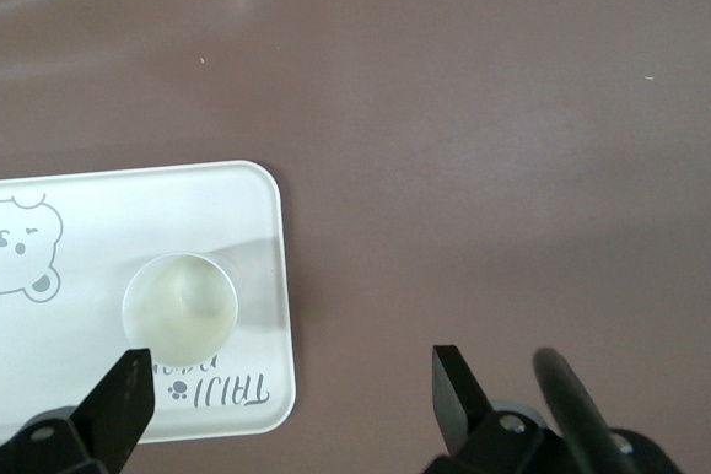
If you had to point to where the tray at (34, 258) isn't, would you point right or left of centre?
Right.
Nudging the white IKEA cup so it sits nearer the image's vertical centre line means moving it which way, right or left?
Right.
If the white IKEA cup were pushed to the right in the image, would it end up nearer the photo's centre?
Yes.
